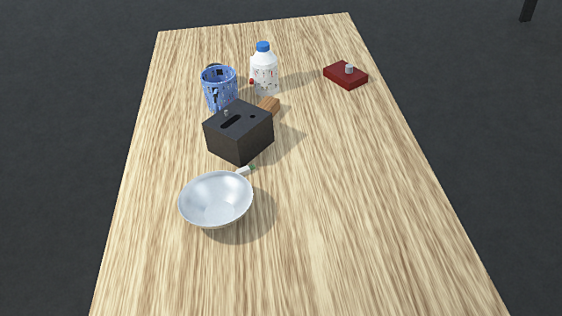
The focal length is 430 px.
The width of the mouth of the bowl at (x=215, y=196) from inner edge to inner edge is 0.13 m.
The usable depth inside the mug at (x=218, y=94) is 0.08 m.
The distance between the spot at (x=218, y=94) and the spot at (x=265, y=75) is 0.12 m.
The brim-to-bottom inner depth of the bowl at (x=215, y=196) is 0.04 m.
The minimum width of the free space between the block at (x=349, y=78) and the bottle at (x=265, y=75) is 0.12 m.
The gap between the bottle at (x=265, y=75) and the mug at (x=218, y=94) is 0.05 m.
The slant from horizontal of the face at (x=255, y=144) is 90 degrees.
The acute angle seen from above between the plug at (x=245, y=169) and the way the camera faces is 64 degrees.
